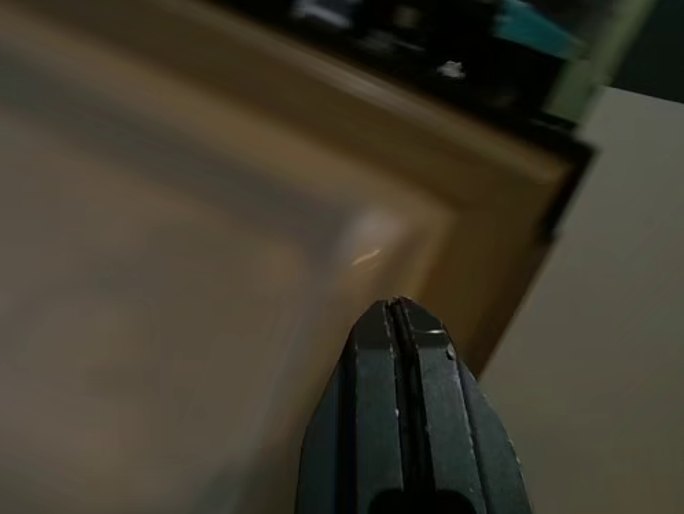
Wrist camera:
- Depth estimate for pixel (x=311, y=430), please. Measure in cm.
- approximately 8 cm
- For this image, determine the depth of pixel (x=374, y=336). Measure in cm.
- approximately 8 cm
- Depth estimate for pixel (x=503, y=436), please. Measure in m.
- approximately 0.07 m
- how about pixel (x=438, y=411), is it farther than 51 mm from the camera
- yes
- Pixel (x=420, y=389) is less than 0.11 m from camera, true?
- yes
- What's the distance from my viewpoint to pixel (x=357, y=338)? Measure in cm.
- approximately 8 cm
